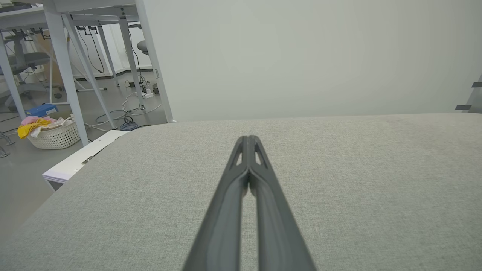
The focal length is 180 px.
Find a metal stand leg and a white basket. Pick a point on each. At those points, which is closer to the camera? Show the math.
Metal stand leg: pixel (122, 22), depth: about 128.7 cm
White basket: pixel (55, 138), depth: about 107.9 cm
Compare the depths: 107.9 < 128.7
Answer: white basket
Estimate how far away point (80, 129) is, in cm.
99.7
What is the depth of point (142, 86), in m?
2.141
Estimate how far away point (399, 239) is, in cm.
20.0
